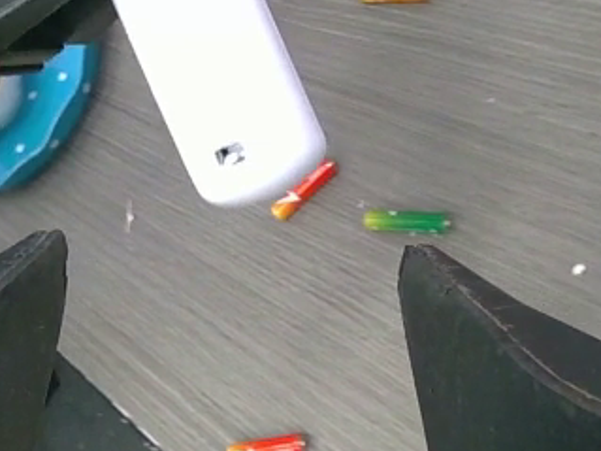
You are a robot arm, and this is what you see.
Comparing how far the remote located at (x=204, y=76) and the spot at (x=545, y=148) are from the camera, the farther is the spot at (x=545, y=148).
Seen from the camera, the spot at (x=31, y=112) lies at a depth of 55.0 centimetres.
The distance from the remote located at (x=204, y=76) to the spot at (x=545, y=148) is 20.2 centimetres.
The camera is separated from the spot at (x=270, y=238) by 42.2 centimetres.
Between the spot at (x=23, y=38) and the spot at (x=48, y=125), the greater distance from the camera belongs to the spot at (x=48, y=125).
